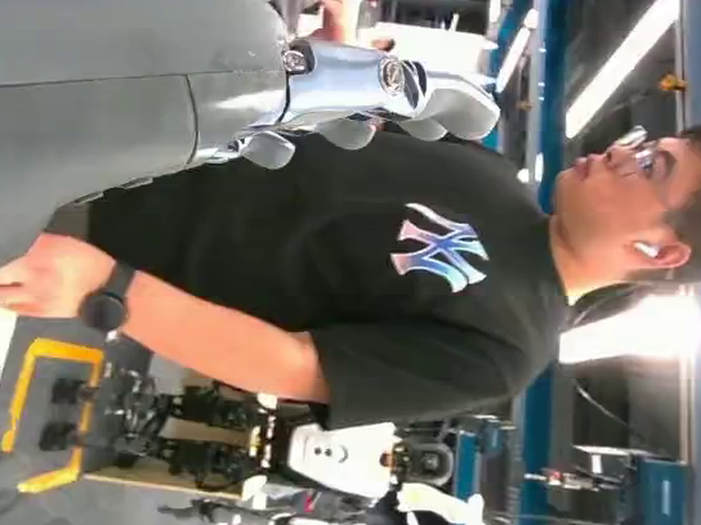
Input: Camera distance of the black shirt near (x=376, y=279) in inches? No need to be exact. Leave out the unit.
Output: 26
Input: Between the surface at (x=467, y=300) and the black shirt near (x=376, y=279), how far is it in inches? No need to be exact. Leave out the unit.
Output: 4
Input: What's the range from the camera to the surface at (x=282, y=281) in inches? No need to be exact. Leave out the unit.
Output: 27
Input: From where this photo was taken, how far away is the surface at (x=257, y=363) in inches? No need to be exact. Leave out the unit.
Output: 24
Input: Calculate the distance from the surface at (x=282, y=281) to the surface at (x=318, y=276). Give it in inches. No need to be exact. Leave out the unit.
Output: 2
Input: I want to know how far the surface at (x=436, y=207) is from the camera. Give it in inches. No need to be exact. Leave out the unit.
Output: 28
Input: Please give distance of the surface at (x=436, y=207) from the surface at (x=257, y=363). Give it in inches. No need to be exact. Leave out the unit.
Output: 12
